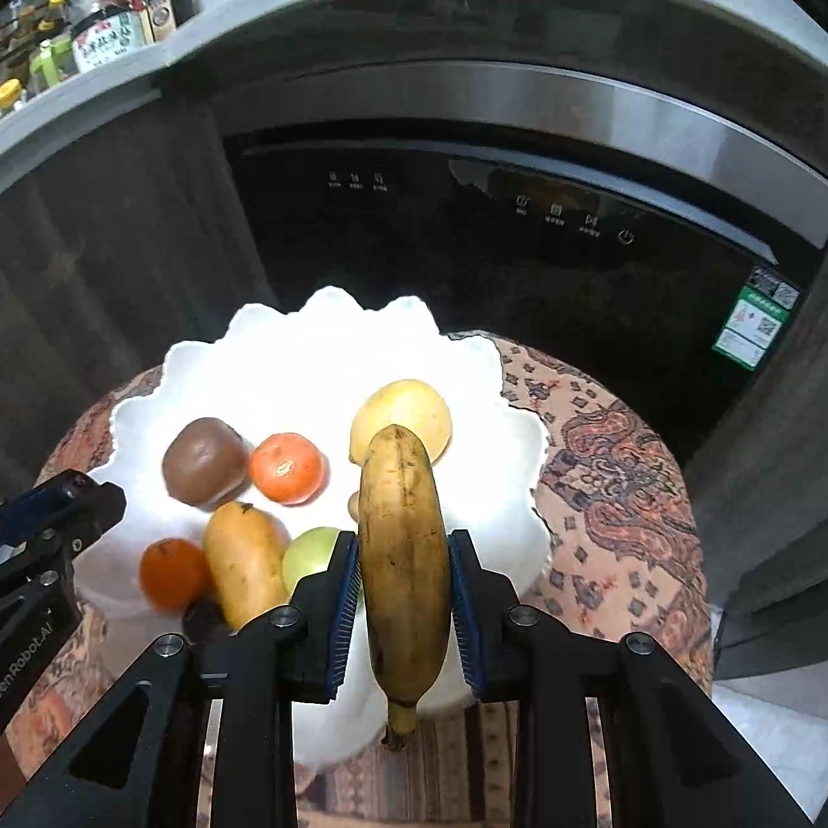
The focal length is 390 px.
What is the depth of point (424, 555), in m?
0.10
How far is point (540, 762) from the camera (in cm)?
4.0
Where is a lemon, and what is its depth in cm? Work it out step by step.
Position in the image: (396, 402)
Edges: (351, 424), (452, 420)
Apparent span = √((452 − 351)² + (424 − 420)²) = 101 px
True span ≈ 5.7 cm
Depth = focal length × true span / apparent span = 390 × 5.7 / 101 = 22.0 cm
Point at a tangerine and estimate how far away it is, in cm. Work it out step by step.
Position in the image: (286, 467)
Edges: (262, 442), (314, 497)
Apparent span = √((314 − 262)² + (497 − 442)²) = 76 px
True span ≈ 4.6 cm
Depth = focal length × true span / apparent span = 390 × 4.6 / 76 = 23.6 cm
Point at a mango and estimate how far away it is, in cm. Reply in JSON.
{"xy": [242, 564], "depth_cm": 19.0}
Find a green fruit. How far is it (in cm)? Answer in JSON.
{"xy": [313, 555], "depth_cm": 18.0}
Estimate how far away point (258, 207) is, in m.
0.41
